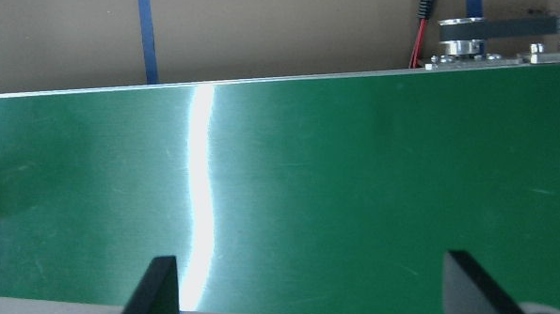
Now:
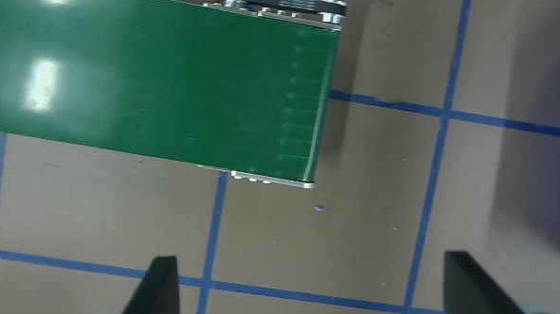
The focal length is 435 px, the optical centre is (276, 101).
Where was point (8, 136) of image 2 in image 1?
hidden
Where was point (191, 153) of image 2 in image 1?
hidden
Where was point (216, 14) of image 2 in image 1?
[453, 78]
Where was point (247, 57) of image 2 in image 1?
[524, 138]
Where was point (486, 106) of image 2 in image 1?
out of view
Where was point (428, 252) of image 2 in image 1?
out of view
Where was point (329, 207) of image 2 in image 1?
out of view
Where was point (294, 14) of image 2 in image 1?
out of view
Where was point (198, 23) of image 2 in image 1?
[425, 99]
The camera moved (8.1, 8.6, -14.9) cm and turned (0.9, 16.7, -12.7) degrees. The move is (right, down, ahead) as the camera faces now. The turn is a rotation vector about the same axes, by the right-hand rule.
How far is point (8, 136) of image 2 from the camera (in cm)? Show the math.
Same point in image 1: hidden, so can't triangulate
Depth ≈ 47.7 cm
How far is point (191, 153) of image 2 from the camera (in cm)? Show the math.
Same point in image 1: hidden, so can't triangulate
Depth ≈ 41.7 cm
